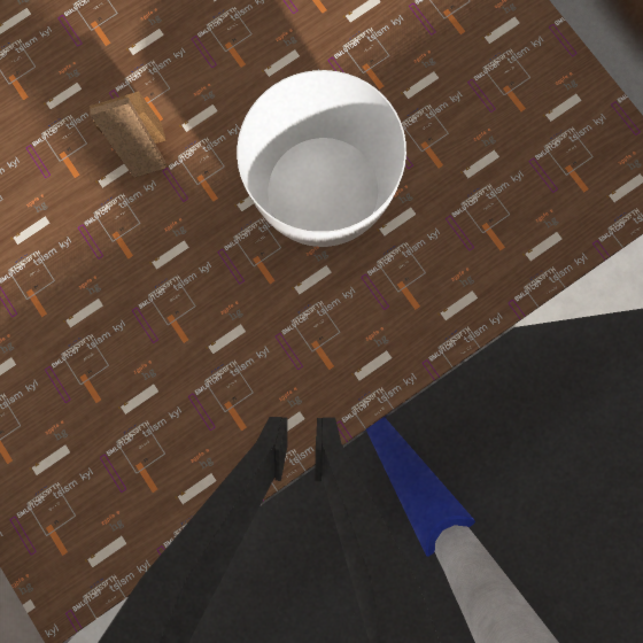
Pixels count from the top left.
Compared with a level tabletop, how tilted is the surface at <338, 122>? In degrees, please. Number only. 77
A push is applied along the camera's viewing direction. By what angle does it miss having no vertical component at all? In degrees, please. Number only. 85
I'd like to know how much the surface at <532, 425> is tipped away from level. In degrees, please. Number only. 90
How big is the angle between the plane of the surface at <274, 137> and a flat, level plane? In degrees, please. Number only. 78
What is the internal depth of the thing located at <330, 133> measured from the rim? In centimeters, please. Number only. 12.2
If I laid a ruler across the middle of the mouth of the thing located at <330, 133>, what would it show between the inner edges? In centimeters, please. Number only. 20.1
